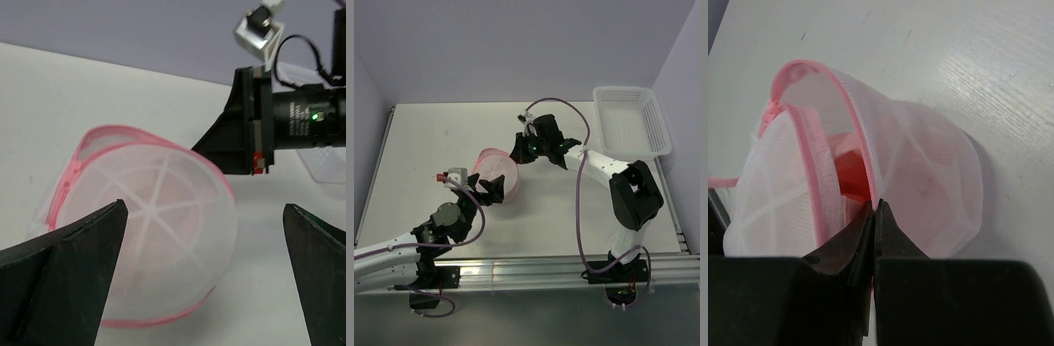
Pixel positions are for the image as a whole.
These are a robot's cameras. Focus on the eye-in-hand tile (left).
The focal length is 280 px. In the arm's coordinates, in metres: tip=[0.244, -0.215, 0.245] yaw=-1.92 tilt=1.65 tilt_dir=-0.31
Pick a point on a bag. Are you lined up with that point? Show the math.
Bag: pixel (144, 238)
Where the gripper would land if it went straight down: (151, 284)
Error right in the image ~ -0.014 m
Error up in the image ~ 0.029 m
Image right, in the arm's axes = (cos(yaw), sin(yaw)) = (cos(-1.92), sin(-1.92)) = (-0.342, -0.940)
Image up, in the arm's axes = (-sin(yaw), cos(yaw)) = (0.940, -0.342)
Move = error right * image right + error up * image up = -0.014 * (-0.342, -0.940) + 0.029 * (0.940, -0.342) = (0.032, 0.003) m
Target = tip + move = (0.244, -0.215) + (0.032, 0.003) = (0.276, -0.212) m
Length of the move = sqrt(0.032**2 + 0.003**2) = 0.032 m
Lined up (within 0.02 m)? 0.032 >= 0.02, so no
